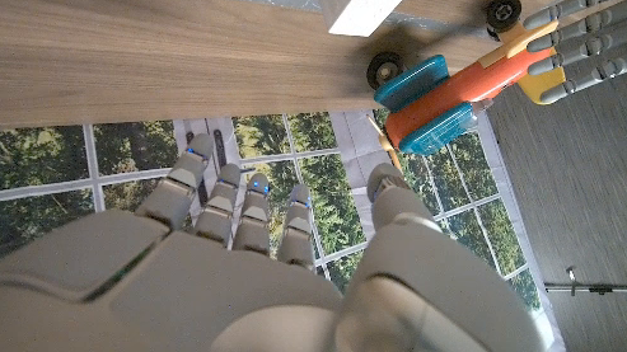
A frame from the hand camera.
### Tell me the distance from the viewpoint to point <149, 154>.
about 17.0 inches

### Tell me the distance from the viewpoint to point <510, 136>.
about 71.0 inches

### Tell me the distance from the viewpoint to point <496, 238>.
about 32.6 inches

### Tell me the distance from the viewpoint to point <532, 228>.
about 70.3 inches

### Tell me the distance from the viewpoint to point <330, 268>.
about 21.1 inches

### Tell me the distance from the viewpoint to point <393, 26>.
about 16.0 inches

